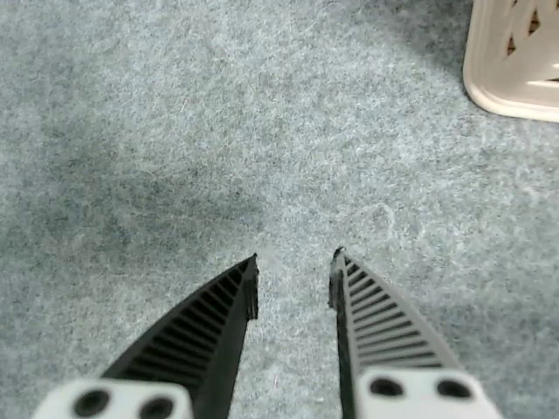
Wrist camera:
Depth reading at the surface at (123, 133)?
~18.1 cm.
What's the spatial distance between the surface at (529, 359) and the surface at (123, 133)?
~19.7 cm.
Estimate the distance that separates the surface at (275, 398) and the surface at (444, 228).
~10.0 cm.
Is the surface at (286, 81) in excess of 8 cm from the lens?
Yep.
